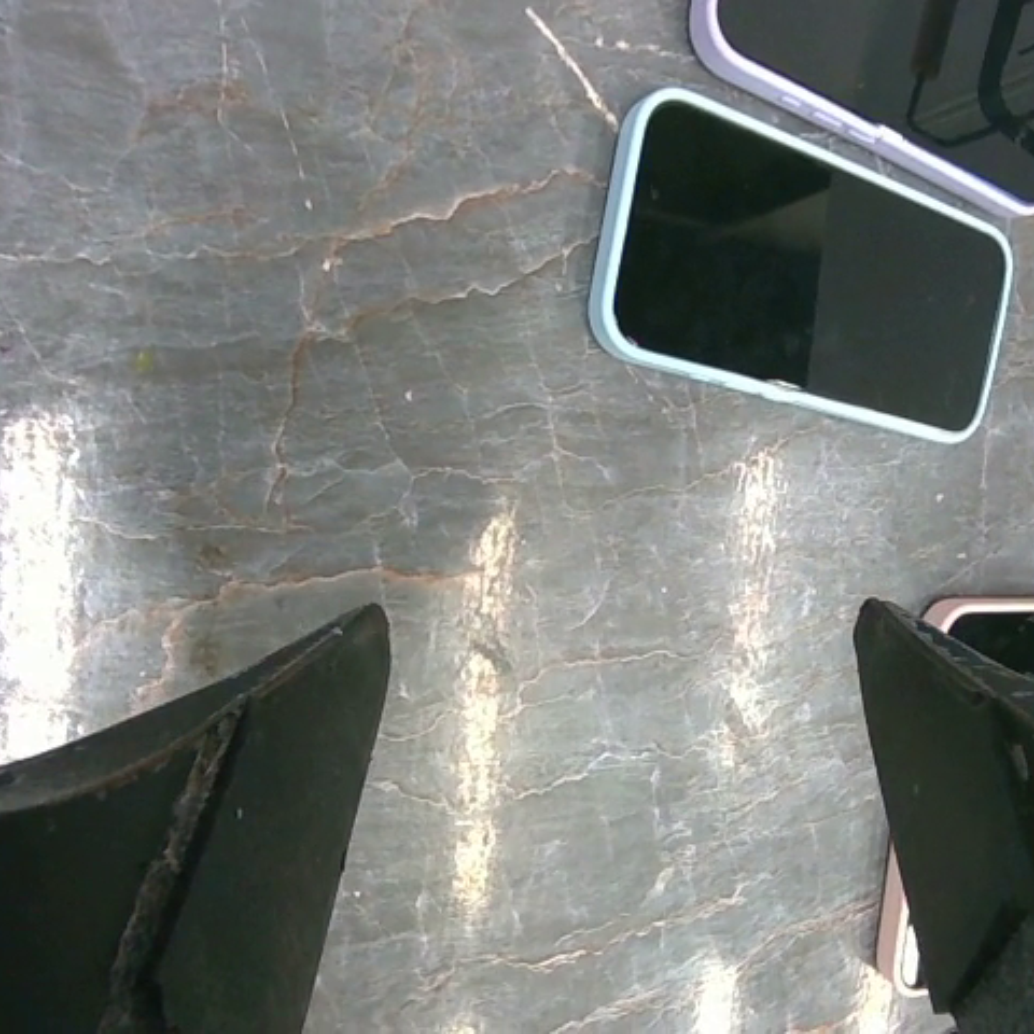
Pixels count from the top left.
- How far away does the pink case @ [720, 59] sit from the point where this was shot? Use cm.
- About 23.8 centimeters.
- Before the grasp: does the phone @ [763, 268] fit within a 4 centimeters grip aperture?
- No
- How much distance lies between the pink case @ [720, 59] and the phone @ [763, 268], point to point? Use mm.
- approx 59 millimeters
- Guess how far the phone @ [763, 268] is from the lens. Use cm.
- About 24.9 centimeters.
